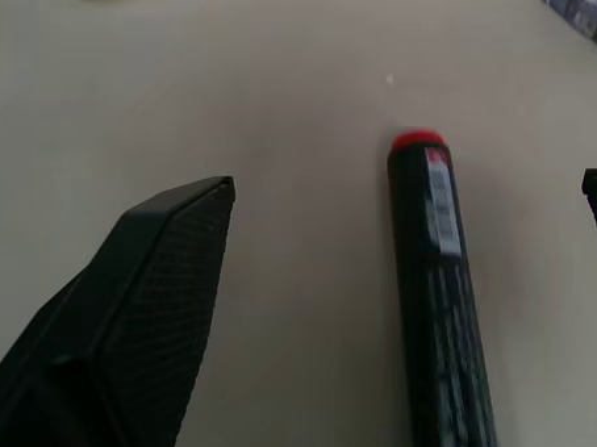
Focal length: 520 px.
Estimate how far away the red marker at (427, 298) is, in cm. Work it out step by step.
Real span ~ 1.9 cm
Edge pixels: (400, 301), (473, 295)
Span in the image = sqrt((473 - 400)**2 + (301 - 295)**2) = 73 px
Depth = focal length * real span / span in the image = 520 * 1.9 / 73 = 13.5 cm
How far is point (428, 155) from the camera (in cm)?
15.4
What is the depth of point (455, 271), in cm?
13.3
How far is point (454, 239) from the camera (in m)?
0.139
